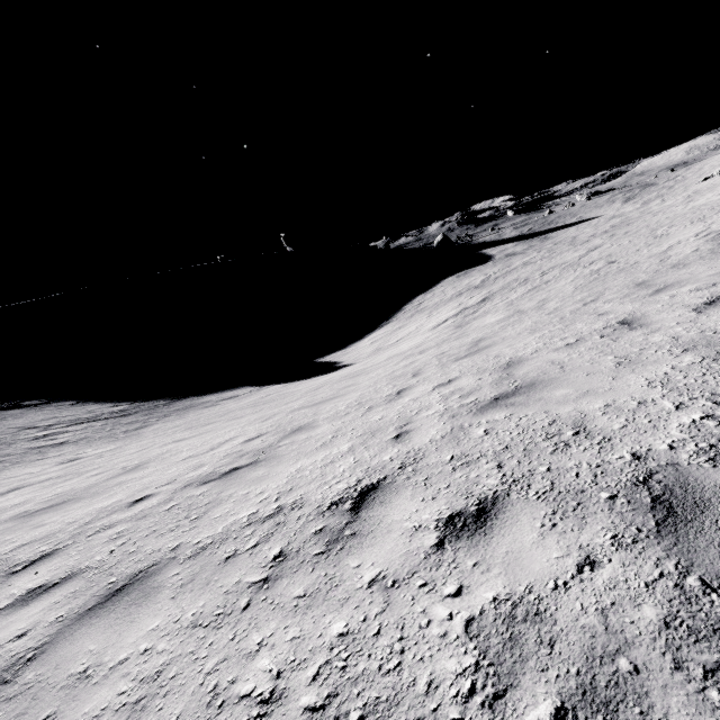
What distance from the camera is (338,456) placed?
4641 mm

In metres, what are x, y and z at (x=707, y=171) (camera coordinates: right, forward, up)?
(38.47, 39.91, 20.89)

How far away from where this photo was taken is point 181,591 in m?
2.78

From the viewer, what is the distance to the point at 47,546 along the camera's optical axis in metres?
4.62

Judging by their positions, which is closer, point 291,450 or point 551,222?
point 291,450

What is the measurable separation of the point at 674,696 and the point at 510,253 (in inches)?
2130

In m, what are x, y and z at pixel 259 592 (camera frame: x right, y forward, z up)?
(-0.69, 2.48, -1.60)

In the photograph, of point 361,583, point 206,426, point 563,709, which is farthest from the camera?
point 206,426

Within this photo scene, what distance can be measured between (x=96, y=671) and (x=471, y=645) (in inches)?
91.6

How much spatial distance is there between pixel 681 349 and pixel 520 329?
5.31 metres

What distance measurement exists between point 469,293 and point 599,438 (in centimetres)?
2798

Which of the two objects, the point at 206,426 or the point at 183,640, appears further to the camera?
the point at 206,426

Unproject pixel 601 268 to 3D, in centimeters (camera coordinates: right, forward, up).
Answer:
(1005, 1499, 382)

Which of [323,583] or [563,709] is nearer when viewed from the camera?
[563,709]

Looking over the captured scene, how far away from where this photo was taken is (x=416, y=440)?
13.6 feet

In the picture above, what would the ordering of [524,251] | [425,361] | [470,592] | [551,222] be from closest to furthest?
1. [470,592]
2. [425,361]
3. [524,251]
4. [551,222]

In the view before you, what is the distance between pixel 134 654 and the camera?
2.28 m

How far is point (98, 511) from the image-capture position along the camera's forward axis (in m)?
5.54

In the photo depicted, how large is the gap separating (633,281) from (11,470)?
67.9ft

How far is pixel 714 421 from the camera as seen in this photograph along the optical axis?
2.73m

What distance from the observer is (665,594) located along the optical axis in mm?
1608

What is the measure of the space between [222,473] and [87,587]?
2415 mm

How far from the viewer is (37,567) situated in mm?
4047
